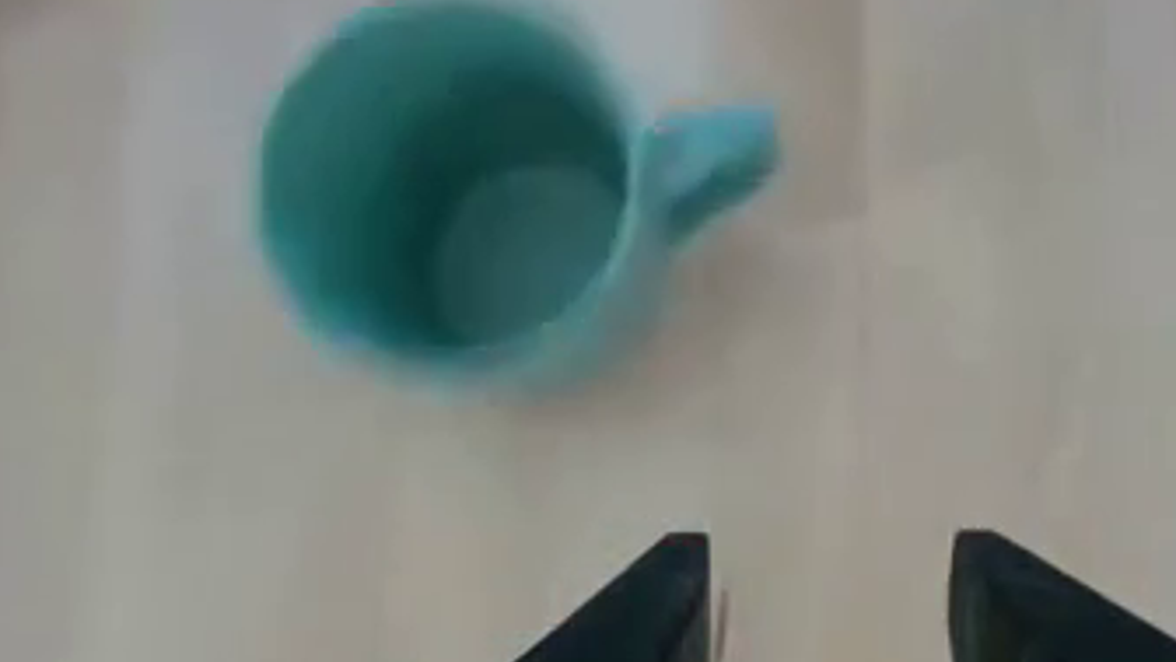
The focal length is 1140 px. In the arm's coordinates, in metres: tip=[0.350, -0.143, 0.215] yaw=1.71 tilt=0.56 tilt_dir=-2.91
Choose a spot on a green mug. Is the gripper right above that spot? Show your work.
Green mug: pixel (481, 204)
Spot straight below the gripper: (807, 599)
Gap right in the picture ~ -0.097 m
Gap up in the picture ~ 0.120 m
Picture right, in the arm's axes = (cos(yaw), sin(yaw)) = (cos(1.71), sin(1.71)) = (-0.139, 0.990)
Picture up, in the arm's axes = (-sin(yaw), cos(yaw)) = (-0.990, -0.139)
Move = gap right * picture right + gap up * picture up = -0.097 * (-0.139, 0.990) + 0.120 * (-0.990, -0.139) = (-0.105, -0.113) m
Goal = tip + move = (0.350, -0.143) + (-0.105, -0.113) = (0.245, -0.256) m
Length of the move = sqrt((-0.105)**2 + (-0.113)**2) = 0.154 m
Lined up (within 0.02 m)? 0.154 >= 0.02, so no
